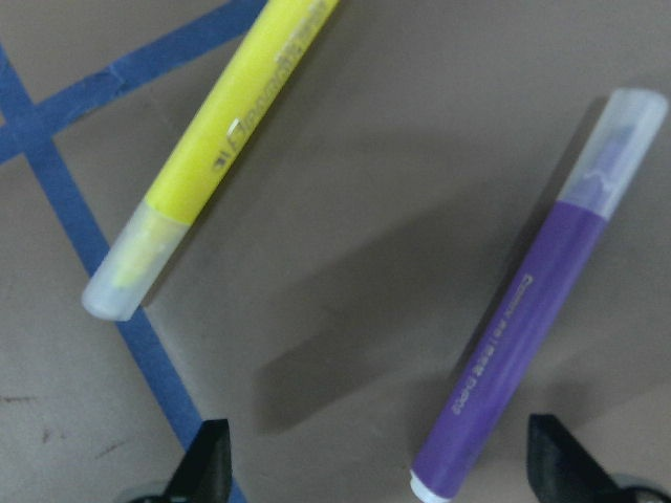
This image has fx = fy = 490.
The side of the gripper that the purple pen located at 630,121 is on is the right.
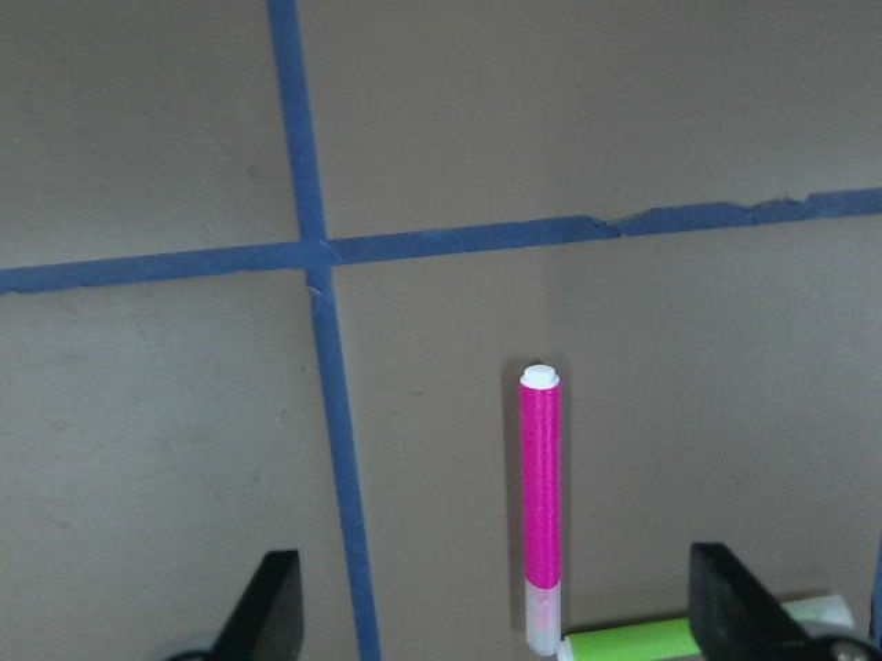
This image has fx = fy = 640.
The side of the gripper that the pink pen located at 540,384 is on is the right.
